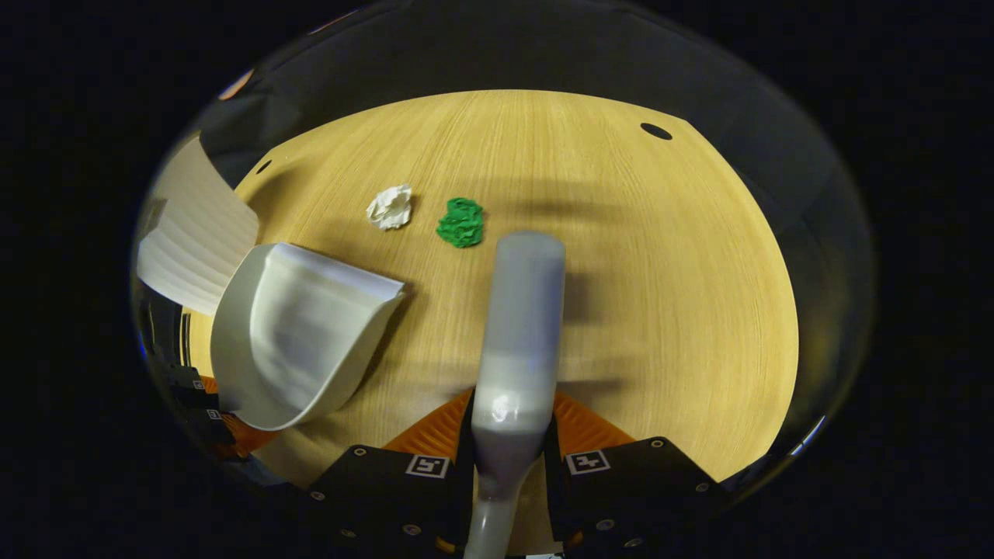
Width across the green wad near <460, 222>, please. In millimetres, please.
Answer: 32 millimetres
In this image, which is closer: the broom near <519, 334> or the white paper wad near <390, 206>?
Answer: the broom
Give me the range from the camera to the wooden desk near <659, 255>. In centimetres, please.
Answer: 17.2 centimetres
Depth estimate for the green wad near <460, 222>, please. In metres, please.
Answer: 0.180 metres
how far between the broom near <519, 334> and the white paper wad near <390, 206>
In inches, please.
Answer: 6.4 inches
